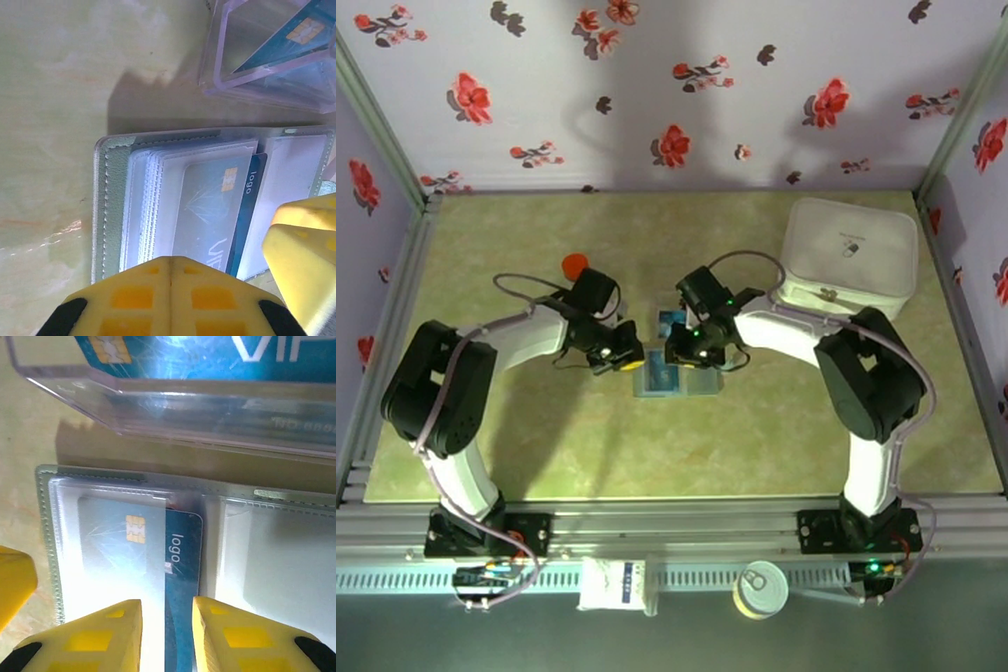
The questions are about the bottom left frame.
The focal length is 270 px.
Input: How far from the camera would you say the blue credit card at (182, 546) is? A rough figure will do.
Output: 10 cm.
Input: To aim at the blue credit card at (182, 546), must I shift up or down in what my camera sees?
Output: Up.
